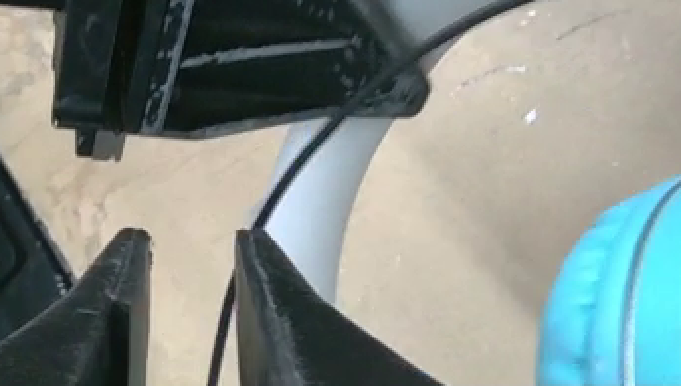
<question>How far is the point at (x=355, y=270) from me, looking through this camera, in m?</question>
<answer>Approximately 0.406 meters.</answer>
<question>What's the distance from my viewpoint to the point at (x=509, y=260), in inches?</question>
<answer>Looks like 14.9 inches.</answer>
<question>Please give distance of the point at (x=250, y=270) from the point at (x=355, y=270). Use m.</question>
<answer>Approximately 0.288 meters.</answer>
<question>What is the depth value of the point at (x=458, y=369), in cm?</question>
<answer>It's about 38.3 centimeters away.</answer>
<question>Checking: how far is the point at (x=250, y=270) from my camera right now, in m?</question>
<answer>It's roughly 0.120 meters from the lens.</answer>
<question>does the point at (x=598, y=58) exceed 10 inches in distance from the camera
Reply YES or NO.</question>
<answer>YES</answer>
